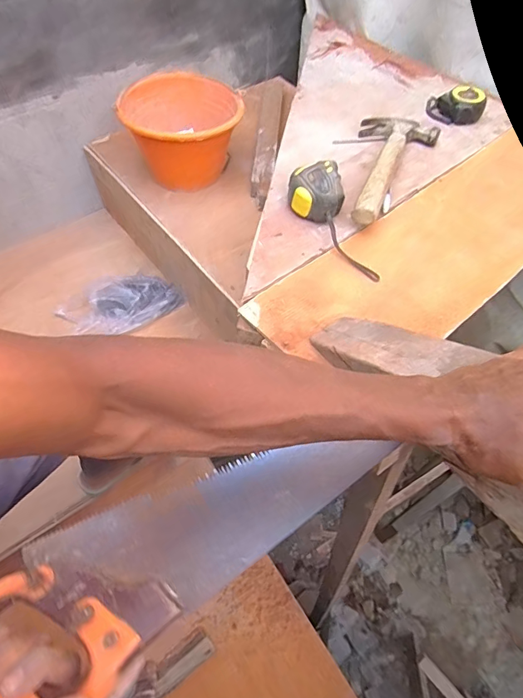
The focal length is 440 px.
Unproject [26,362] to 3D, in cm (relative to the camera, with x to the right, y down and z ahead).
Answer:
(-10.8, 0.6, 20.3)

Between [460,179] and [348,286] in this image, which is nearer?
[348,286]

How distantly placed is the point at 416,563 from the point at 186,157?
220.0 centimetres

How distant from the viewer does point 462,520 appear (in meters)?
2.31

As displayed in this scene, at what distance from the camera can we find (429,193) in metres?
0.69

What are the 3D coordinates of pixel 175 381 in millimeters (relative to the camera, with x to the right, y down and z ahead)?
(-51, 19, 261)

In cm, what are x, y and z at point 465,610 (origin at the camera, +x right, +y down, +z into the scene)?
(96.4, 123.2, 208.9)

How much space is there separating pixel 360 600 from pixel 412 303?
77.75 inches

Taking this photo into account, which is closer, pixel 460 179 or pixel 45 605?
pixel 45 605

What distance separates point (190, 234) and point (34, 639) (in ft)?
2.36

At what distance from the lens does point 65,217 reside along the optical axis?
45.09 inches

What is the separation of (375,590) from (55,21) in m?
2.39

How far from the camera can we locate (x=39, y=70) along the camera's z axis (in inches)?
34.74

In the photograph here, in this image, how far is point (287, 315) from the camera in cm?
54.7

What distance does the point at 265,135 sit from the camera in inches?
40.05

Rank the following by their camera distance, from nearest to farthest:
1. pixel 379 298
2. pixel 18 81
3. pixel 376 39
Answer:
pixel 379 298
pixel 18 81
pixel 376 39

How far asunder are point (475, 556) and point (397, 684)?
69.3cm

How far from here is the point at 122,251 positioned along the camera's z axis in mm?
1128

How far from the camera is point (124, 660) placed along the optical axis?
0.33 m

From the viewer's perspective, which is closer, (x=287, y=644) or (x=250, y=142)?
(x=250, y=142)

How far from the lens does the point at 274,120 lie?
1045 mm

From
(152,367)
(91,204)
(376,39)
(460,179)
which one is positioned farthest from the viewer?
(91,204)

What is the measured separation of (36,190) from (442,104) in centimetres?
89.9
